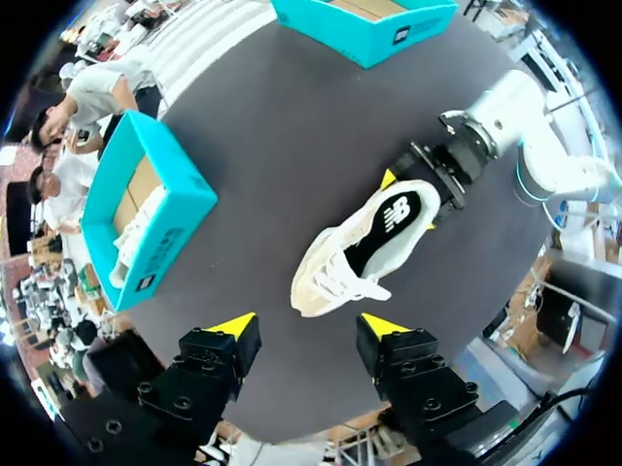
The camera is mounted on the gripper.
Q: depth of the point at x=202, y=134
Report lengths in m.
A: about 0.372 metres
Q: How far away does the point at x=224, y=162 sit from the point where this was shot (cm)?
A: about 37.3 centimetres
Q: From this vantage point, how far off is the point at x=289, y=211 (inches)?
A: about 14.4 inches
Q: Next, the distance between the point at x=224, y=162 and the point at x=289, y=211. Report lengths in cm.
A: about 17.2 centimetres
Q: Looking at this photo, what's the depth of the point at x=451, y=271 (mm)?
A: about 337 millimetres
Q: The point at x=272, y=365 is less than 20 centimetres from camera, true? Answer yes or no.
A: no
